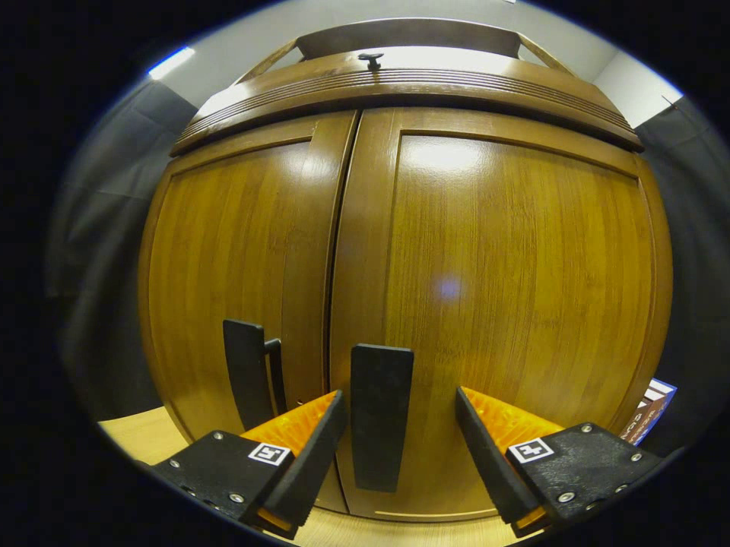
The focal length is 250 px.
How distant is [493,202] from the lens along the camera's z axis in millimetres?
129

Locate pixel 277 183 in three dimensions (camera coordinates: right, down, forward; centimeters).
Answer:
(-6.9, -7.9, 16.9)

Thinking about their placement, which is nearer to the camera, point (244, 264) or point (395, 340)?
point (395, 340)

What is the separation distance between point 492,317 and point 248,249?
7.02 inches

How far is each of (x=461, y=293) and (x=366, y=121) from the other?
0.524 ft

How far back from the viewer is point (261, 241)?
0.169m

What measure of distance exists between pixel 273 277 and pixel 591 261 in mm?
221

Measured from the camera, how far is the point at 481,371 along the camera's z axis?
4.92 inches

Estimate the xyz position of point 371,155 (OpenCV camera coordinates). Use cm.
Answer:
(0.2, -9.3, 15.1)

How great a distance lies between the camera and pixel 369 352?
4.47 inches

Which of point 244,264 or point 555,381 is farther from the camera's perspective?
point 244,264

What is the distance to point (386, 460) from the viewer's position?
0.106 meters

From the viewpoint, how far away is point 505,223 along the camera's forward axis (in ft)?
0.415

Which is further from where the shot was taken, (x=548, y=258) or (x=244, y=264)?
(x=244, y=264)

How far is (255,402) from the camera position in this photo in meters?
0.124

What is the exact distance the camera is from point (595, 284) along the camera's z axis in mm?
104

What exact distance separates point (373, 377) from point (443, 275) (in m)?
0.076

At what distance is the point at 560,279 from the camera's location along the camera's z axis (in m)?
0.114

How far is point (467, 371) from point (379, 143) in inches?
7.20

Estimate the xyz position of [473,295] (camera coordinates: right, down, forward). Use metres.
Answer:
(0.063, 0.015, 0.130)

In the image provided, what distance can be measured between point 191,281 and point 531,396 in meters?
0.296
